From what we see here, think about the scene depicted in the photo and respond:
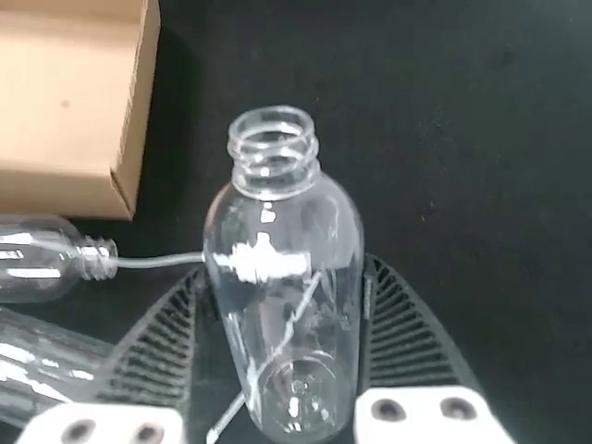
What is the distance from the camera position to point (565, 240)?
27.4 centimetres

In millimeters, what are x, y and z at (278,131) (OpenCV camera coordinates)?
(-3, -22, 109)

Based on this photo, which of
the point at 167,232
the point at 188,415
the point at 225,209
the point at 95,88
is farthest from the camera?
the point at 95,88

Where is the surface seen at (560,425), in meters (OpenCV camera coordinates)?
(0.146, 0.112, 0.226)

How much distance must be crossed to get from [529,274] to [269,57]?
22.9 cm

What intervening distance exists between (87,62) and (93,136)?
63 millimetres

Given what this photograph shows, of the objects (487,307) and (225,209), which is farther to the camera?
(487,307)

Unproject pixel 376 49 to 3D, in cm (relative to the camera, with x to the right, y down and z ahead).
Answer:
(6.6, -13.0, 32.6)

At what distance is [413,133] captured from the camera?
0.296 m

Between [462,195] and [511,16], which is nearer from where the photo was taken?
[462,195]

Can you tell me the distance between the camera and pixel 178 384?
92 millimetres

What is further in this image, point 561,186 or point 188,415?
point 561,186

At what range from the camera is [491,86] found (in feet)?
1.062

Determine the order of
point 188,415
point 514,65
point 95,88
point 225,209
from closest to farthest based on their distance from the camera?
1. point 188,415
2. point 225,209
3. point 95,88
4. point 514,65

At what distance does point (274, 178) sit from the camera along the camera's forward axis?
10.6 centimetres

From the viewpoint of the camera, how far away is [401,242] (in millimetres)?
259

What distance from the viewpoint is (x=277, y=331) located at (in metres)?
0.119

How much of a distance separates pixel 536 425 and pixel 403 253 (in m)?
0.113

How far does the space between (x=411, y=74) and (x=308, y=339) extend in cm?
26.0

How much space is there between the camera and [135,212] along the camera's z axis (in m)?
0.246

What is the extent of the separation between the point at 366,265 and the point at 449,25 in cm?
29.7

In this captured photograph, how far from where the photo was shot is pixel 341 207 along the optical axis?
0.115 metres

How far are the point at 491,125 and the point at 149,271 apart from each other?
0.256 m
